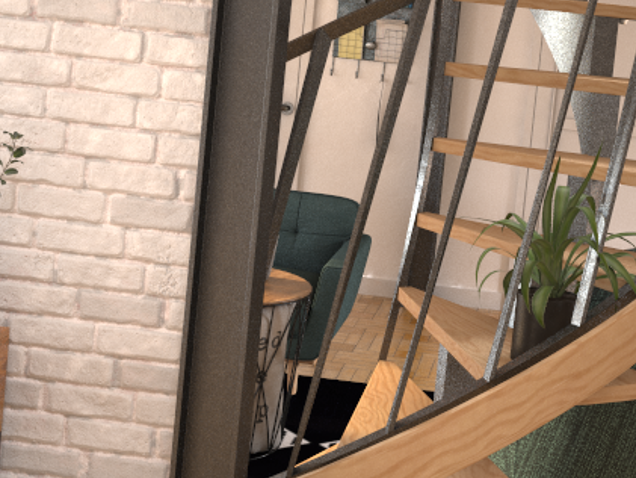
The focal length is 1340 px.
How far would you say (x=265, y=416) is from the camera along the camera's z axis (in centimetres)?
508

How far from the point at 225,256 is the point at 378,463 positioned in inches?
23.8

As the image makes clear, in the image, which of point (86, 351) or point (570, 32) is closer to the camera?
point (86, 351)

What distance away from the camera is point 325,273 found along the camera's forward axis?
18.8 ft

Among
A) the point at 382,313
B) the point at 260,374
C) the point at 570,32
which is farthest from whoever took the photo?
the point at 382,313

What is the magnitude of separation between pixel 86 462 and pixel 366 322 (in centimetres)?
414

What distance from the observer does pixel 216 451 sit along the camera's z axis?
9.84ft

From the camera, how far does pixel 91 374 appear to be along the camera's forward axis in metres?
3.06

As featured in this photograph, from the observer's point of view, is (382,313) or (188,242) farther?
(382,313)

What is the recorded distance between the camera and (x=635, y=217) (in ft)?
24.4

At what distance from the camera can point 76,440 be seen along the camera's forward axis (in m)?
3.09

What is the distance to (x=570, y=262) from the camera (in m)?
3.49

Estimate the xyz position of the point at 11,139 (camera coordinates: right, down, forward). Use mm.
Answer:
(-660, -219, 3005)

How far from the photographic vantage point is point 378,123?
24.9 feet

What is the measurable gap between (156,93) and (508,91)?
478cm

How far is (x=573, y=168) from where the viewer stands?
376 centimetres

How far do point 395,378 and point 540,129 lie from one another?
3775 millimetres

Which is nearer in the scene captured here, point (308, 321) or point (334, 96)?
point (308, 321)

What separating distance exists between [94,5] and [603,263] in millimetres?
1342

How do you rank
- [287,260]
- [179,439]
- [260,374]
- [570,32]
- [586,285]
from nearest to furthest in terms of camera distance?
[179,439] → [586,285] → [570,32] → [260,374] → [287,260]

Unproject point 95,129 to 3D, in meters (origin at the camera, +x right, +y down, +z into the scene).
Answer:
(-0.48, -0.24, 2.97)

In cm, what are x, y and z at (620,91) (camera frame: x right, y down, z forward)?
(89, -43, 388)

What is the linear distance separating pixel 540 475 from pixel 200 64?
7.00ft
